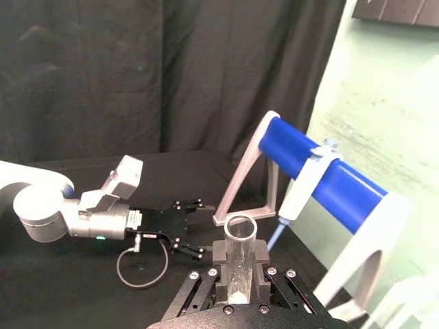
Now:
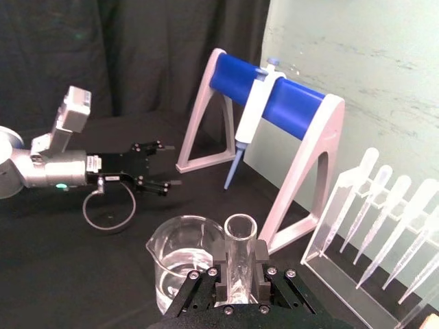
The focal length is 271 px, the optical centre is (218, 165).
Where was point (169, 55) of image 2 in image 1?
[220, 100]
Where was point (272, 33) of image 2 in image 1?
[328, 87]
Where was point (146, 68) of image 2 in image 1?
[197, 111]
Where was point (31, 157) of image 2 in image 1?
[79, 211]
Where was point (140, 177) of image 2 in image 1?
[177, 240]
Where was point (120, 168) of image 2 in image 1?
[158, 228]
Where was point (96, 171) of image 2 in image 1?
[135, 228]
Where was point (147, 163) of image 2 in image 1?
[185, 223]
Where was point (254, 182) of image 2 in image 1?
[292, 248]
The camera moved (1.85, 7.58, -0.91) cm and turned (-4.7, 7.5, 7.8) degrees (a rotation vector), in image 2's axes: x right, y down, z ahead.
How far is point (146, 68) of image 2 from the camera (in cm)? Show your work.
Same point in image 1: (197, 111)
Lens distortion: small
With the camera's turn undone = (197, 111) rotated by (4.7, -7.5, -7.8) degrees = (151, 92)
Parallax in y = 92 - 68 = 24 px
Pixels from centre = 92 - 165 = -73 px
Depth = (focal length * move down - pixels from centre * move ahead) / parallax = (271 * 7.58 - (-73) * (-0.91)) / 24 = (2054.18 - 66.43) / 24 = 1987.75 / 24 = 82.8 cm
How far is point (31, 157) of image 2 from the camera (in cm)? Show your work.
Same point in image 1: (79, 211)
Lens distortion: small
With the camera's turn undone = (79, 211) rotated by (4.7, -7.5, -7.8) degrees = (40, 213)
Parallax in y = 213 - 157 = 56 px
Pixels from centre = 213 - 165 = 48 px
Depth = (focal length * move down - pixels from centre * move ahead) / parallax = (271 * 7.58 - 48 * (-0.91)) / 56 = (2054.18 - (-43.68)) / 56 = 2097.86 / 56 = 37.5 cm
